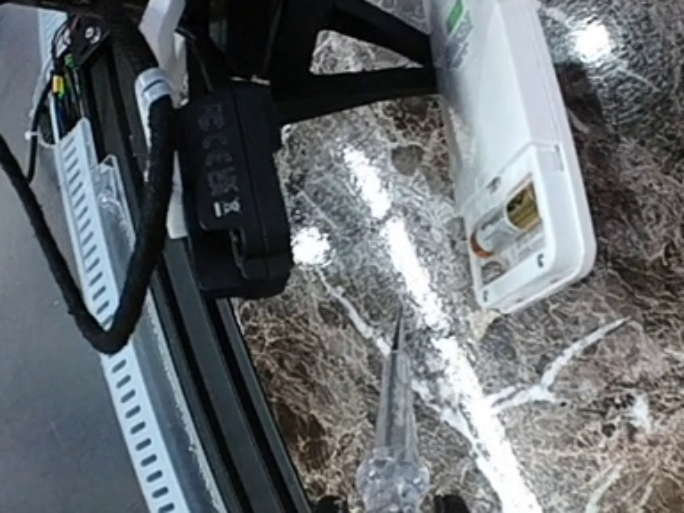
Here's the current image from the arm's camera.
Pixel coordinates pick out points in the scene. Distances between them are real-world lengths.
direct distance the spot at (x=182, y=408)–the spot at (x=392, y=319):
5.8 in.
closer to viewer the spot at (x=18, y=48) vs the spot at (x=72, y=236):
The spot at (x=72, y=236).
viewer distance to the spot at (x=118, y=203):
15.7 in.
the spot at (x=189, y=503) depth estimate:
13.5 in.
